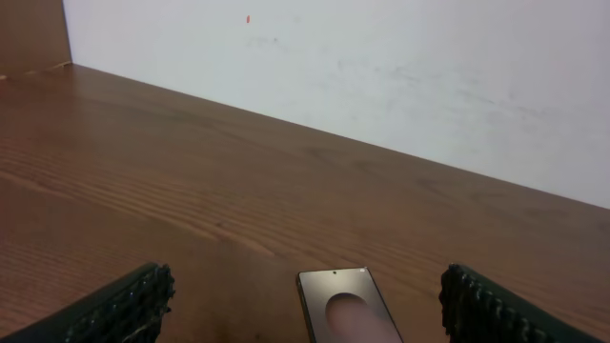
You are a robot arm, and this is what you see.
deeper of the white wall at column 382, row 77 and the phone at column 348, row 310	The white wall
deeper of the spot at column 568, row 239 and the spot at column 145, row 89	The spot at column 145, row 89
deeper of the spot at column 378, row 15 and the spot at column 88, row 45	The spot at column 88, row 45
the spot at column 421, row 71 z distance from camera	54.4 cm
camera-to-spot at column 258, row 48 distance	56.1 cm
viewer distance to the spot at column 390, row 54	53.7 cm
